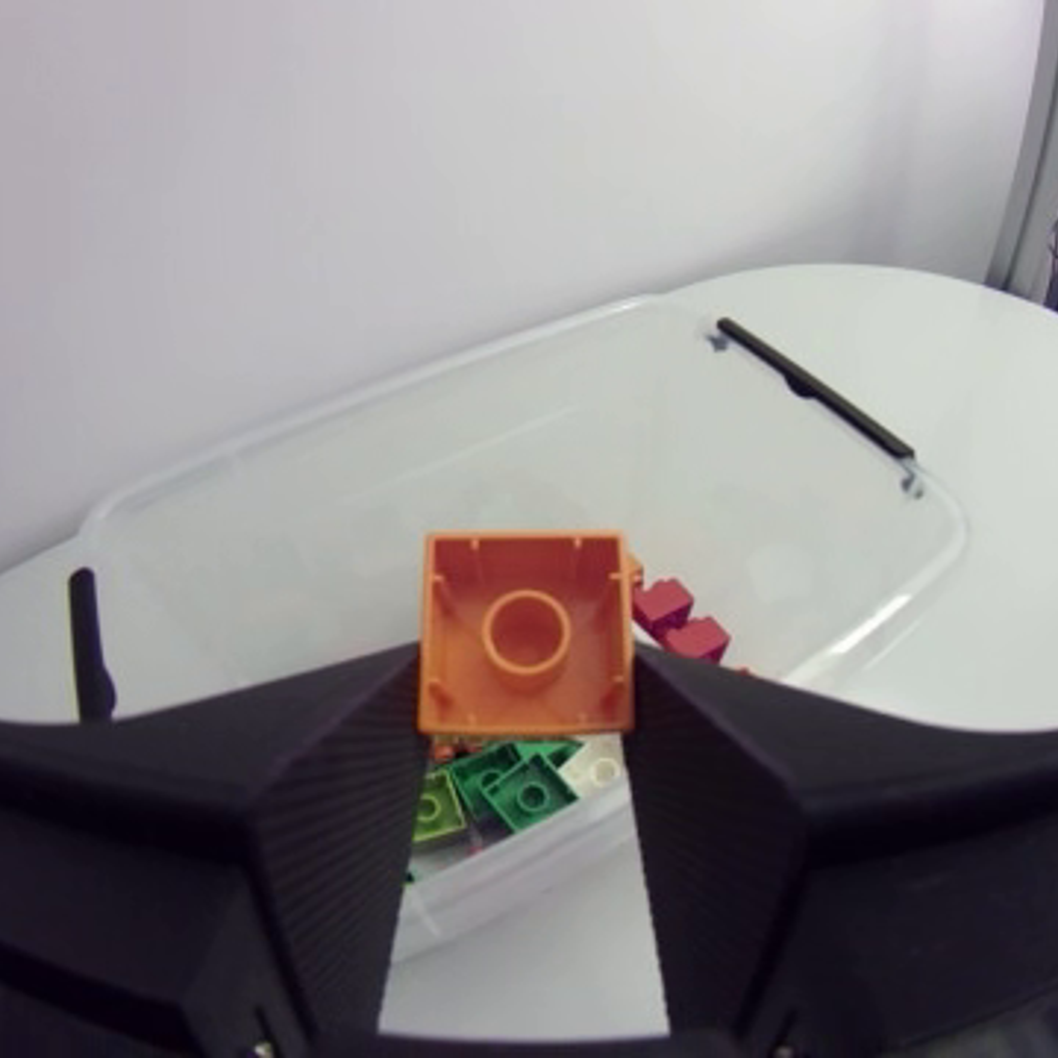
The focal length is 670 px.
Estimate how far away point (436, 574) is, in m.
0.103
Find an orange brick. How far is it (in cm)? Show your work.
Position in the image: (527, 624)
Edge pixels: (527, 533), (527, 739)
Size in pixels = 739 - 533 = 206 px
Actual size: about 3.2 cm
Depth = focal length * actual size / size in pixels = 670 * 3.2 / 206 = 10.4 cm
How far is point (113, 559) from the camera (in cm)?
20.8
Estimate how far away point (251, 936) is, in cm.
3.6
